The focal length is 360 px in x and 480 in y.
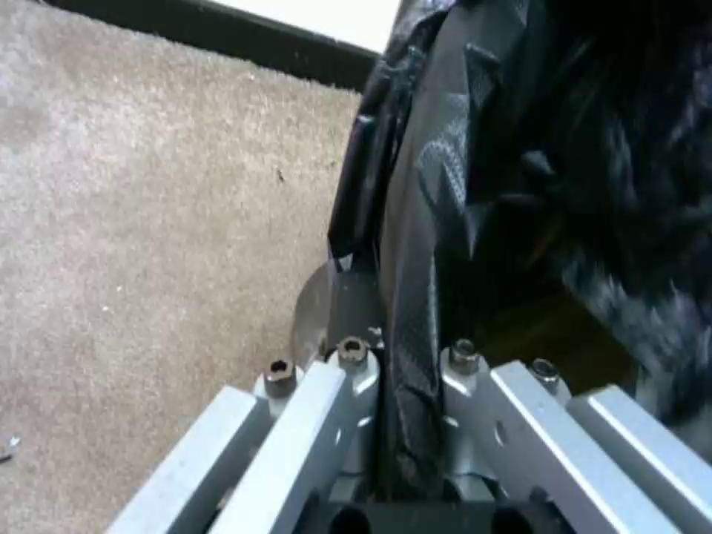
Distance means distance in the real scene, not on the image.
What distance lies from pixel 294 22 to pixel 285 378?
47.6 cm

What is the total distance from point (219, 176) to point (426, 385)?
0.388 metres

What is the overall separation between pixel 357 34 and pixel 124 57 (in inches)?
11.80

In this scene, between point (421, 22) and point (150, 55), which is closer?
point (421, 22)

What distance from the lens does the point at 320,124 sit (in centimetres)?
50.3

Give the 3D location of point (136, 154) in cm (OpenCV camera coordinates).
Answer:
(-24.9, -9.9, 40.9)

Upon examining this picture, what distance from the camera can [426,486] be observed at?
10.0 cm

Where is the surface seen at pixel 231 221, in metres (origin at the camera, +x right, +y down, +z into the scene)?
(-0.141, -0.042, 0.413)

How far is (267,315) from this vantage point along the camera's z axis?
387mm

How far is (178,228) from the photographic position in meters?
0.392

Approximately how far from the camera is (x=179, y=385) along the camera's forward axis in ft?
1.113

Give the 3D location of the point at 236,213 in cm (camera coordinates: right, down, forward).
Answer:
(-13.7, -4.9, 41.8)

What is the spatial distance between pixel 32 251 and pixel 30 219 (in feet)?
0.090

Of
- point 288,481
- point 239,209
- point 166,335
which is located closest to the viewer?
point 288,481

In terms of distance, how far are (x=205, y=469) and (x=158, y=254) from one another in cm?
35.6

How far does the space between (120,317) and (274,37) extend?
327 mm

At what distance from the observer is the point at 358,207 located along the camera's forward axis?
152 mm

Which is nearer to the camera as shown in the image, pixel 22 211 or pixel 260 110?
pixel 22 211

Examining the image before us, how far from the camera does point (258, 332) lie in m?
0.378

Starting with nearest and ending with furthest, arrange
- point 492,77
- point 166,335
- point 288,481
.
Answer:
point 288,481 → point 492,77 → point 166,335

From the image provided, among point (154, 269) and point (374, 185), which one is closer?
point (374, 185)

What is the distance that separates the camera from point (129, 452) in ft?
1.019

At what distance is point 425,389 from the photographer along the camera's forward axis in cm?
10.4
